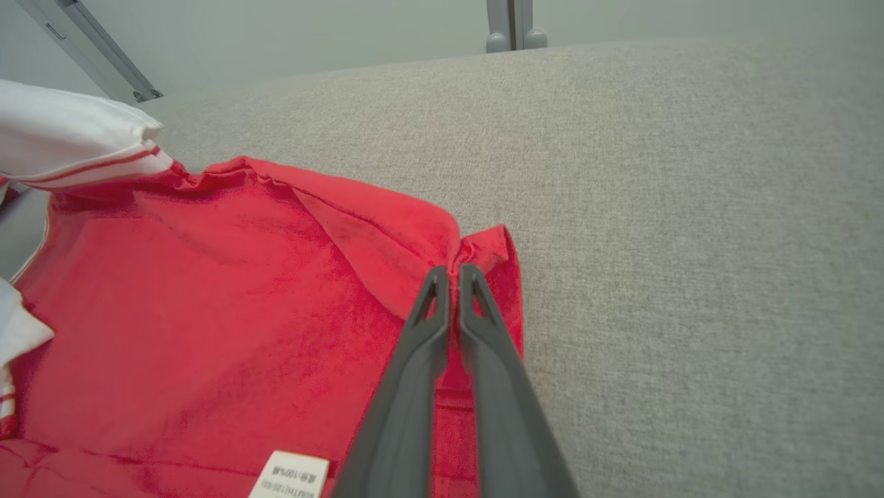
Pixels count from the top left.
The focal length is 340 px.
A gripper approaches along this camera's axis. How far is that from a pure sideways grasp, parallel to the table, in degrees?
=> 52
